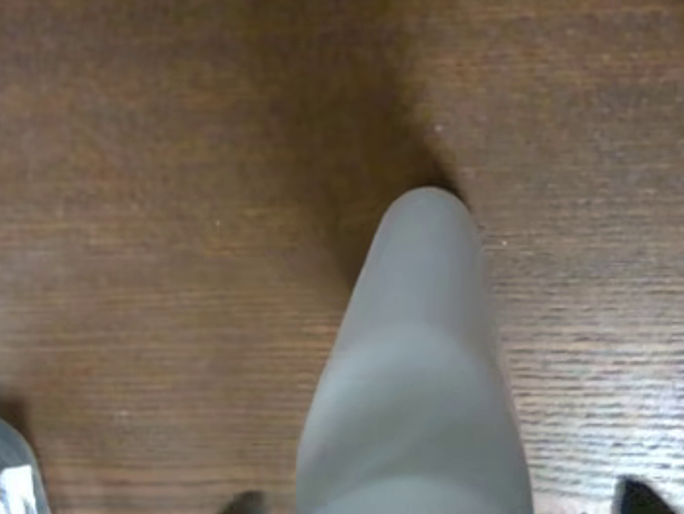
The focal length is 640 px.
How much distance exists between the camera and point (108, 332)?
0.614 feet

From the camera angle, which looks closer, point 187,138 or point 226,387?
point 187,138

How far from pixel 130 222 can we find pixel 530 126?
0.106m

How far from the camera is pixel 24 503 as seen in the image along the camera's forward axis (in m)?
0.190

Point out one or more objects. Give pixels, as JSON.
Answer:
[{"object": "white bottle", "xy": [412, 430]}]

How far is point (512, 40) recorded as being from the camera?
0.482ft

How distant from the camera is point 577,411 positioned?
0.174 meters

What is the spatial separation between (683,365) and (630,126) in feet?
0.224

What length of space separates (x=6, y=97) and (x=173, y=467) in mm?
113

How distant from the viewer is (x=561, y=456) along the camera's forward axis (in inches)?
7.03

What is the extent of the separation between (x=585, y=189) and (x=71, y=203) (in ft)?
0.436

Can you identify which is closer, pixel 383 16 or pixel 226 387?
pixel 383 16

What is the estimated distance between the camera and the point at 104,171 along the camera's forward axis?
0.172 m

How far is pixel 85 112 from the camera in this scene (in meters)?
0.168

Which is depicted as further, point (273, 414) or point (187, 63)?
point (273, 414)

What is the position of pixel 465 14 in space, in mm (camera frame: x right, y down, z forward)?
(29, -56, 147)

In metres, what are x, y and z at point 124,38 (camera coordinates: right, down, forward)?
(-0.051, -0.052, 0.161)

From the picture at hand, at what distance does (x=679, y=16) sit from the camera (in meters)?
0.139
